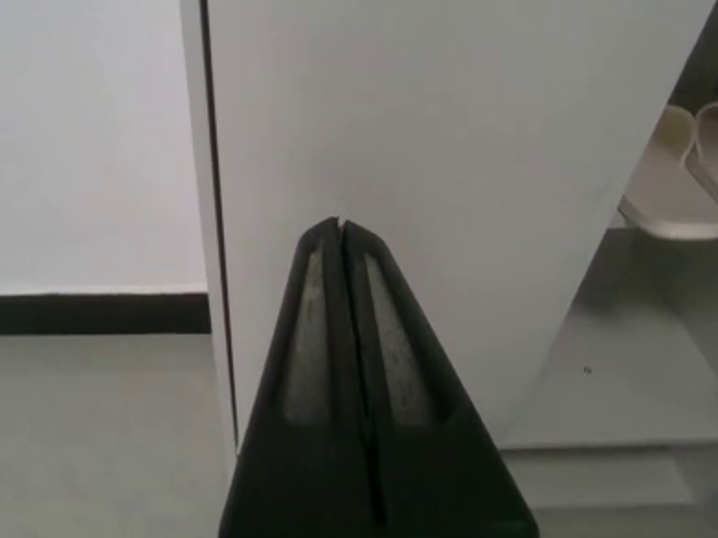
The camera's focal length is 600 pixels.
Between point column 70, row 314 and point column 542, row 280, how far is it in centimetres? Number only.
53.0
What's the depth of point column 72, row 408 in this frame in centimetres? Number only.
61.8
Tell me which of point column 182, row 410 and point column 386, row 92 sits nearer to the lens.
point column 386, row 92
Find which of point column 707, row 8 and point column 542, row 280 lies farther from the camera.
point column 542, row 280
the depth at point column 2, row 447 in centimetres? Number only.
57.9
